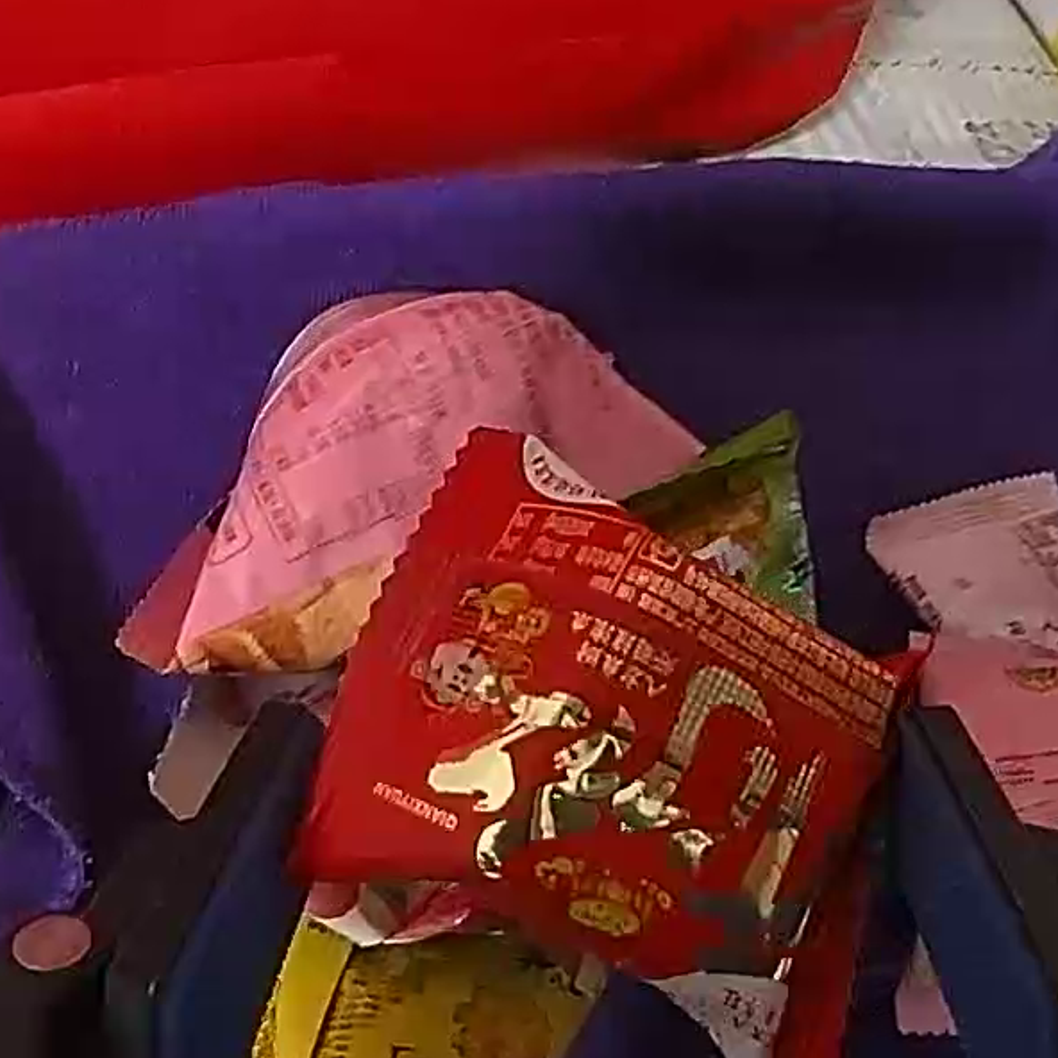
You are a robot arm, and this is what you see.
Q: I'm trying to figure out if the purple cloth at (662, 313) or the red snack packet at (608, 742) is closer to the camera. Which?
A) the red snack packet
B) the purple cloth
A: A) the red snack packet
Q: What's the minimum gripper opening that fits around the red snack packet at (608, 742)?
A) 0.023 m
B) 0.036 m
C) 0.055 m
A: C) 0.055 m
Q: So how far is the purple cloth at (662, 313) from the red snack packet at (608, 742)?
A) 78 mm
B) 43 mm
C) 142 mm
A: C) 142 mm
